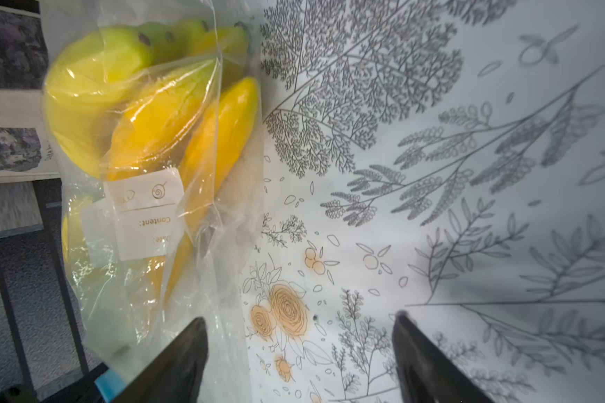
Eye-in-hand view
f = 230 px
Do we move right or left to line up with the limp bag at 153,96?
left
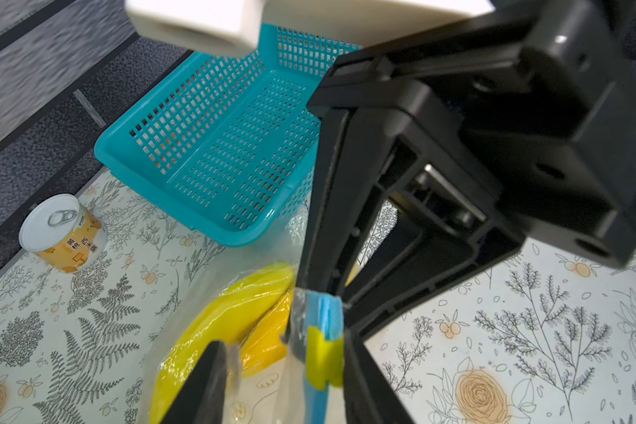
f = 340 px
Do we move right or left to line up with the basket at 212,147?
left
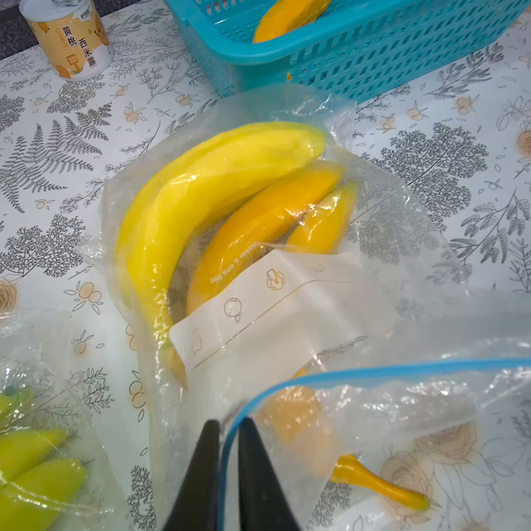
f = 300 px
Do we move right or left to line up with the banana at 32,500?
left
